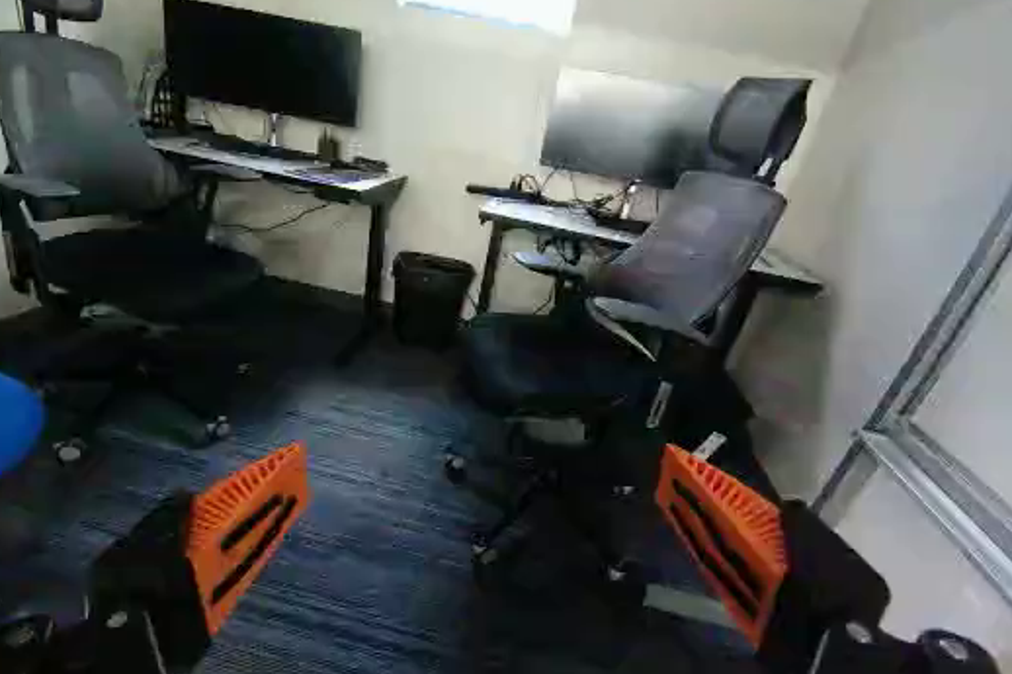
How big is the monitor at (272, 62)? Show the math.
Physical size ≈ 80.4 cm
Endpoints: (166, 43), (358, 79)
Size in the image = √((358 - 166)² + (79 - 43)²) = 195 px
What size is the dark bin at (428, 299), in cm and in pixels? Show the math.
Physical size ≈ 43.7 cm
Endpoints: (422, 345), (435, 256)
Size in the image = √((435 - 422)² + (345 - 256)²) = 90 px
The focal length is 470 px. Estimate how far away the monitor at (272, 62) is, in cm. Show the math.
Distance = focal length · physical size / size in the image = 470 · 80.4 / 195 = 193.8 cm
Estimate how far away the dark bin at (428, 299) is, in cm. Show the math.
Distance = focal length · physical size / size in the image = 470 · 43.7 / 90 = 228.2 cm
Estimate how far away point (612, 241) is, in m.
1.668
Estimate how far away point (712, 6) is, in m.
1.769
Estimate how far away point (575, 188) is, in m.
2.112
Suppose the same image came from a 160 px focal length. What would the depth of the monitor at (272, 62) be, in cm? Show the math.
Distance = focal length · physical size / size in the image = 160 · 80.4 / 195 = 66.0 cm
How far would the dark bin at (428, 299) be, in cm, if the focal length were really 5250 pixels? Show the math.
Distance = focal length · physical size / size in the image = 5250 · 43.7 / 90 = 2549.2 cm
